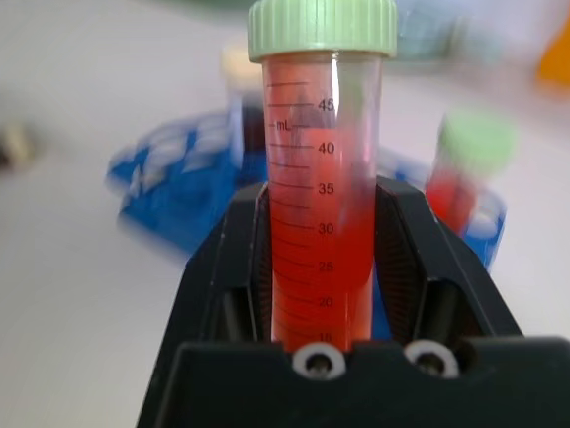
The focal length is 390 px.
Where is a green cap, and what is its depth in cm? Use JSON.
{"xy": [304, 19], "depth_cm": 7.6}
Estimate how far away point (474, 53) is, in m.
0.519
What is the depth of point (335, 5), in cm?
7.5
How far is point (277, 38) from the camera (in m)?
0.078
